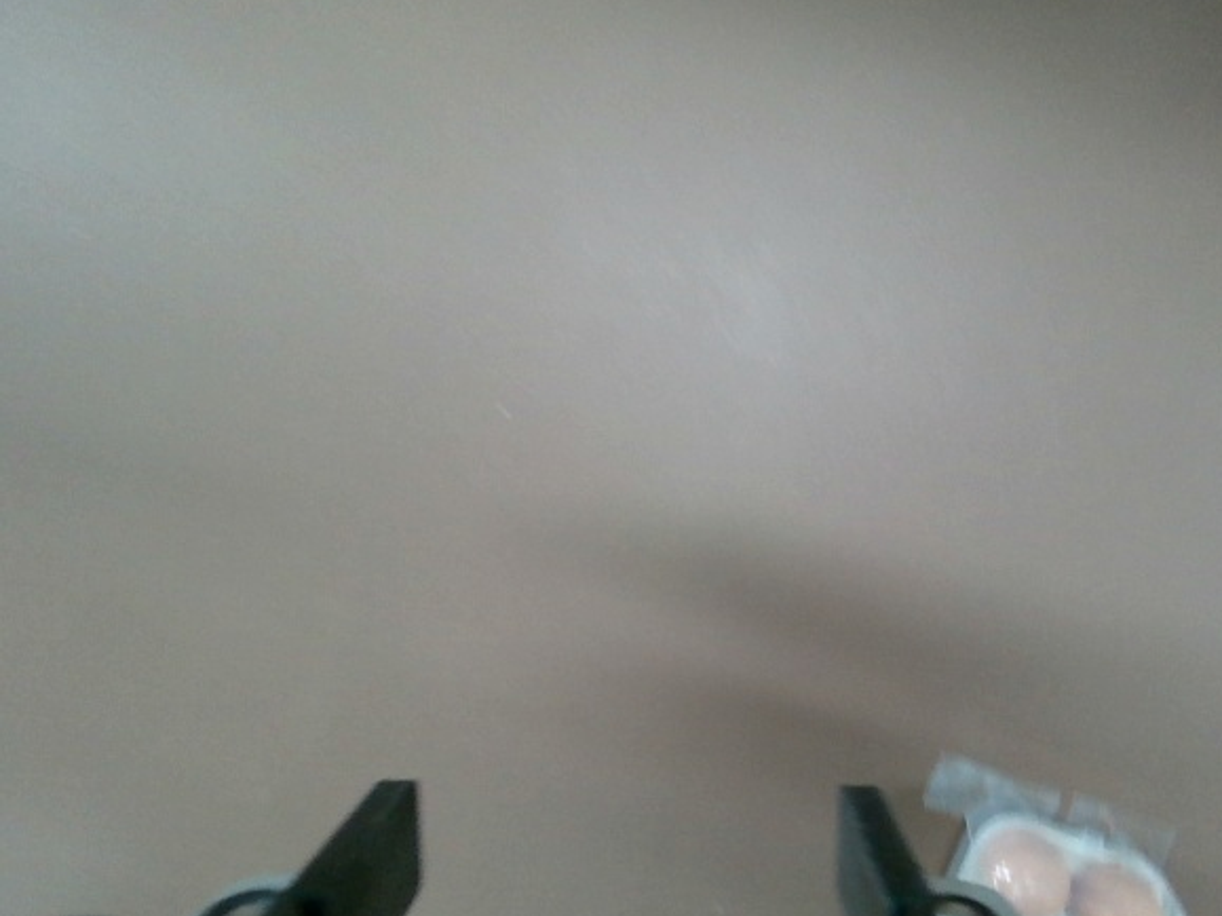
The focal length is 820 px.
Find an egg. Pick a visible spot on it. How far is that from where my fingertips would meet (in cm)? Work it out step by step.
Where the fingertips would meet: pixel (630, 810), depth ≈ 16.4 cm
Egg: pixel (1020, 862), depth ≈ 41.3 cm
Forward = object depth - fingertip depth = 41.3 - 16.4 = 24.9 cm
Right of the fingertips ≈ 18.2 cm
Down from the fingertips ≈ 12.1 cm
Distance = sqrt(forward^2 + right^2 + down^2) = sqrt(24.9^2 + 18.2^2 + 12.1^2) = 33.1 cm
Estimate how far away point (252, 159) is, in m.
0.453
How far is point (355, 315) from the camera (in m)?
0.457
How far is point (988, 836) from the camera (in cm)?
42.8
